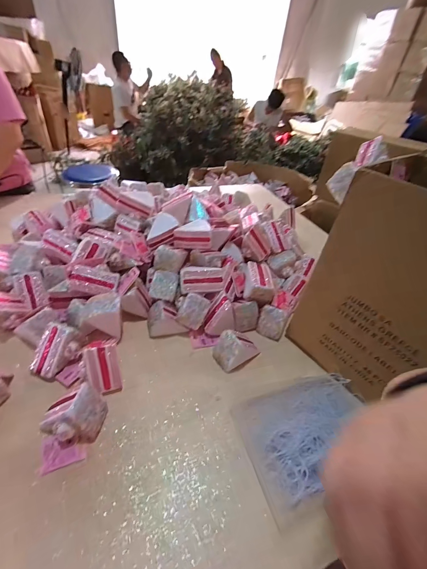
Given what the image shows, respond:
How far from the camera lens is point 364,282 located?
1.418 feet

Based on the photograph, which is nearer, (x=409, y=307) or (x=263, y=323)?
(x=409, y=307)

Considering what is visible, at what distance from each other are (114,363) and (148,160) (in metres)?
2.35

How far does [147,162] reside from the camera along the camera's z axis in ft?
7.90

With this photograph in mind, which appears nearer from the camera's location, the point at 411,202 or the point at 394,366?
the point at 411,202

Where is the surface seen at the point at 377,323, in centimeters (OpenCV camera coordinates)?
(25.7, 6.1, 41.1)

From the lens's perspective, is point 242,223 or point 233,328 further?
point 242,223

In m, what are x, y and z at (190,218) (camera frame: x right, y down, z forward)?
(-0.062, -0.176, 0.696)

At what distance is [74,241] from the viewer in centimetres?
62.8

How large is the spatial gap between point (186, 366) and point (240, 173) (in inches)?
81.10

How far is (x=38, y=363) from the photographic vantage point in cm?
45.2

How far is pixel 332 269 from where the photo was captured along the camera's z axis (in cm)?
49.5

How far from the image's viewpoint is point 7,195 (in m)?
0.98

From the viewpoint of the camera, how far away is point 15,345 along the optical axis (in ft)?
1.72

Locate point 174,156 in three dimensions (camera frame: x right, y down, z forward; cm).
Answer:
(-38.1, -125.8, 257.1)

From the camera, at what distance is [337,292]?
497 mm

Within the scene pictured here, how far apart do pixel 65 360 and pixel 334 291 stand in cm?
50.9

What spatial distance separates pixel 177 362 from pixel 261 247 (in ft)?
1.18

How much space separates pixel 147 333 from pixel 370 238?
1.457 ft

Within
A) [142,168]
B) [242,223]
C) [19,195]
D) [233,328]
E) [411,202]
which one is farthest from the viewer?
[142,168]

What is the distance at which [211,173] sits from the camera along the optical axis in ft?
5.98

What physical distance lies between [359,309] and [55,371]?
52.4cm

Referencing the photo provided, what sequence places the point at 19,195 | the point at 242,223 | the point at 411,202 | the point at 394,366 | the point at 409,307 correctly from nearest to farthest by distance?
the point at 411,202, the point at 409,307, the point at 394,366, the point at 242,223, the point at 19,195
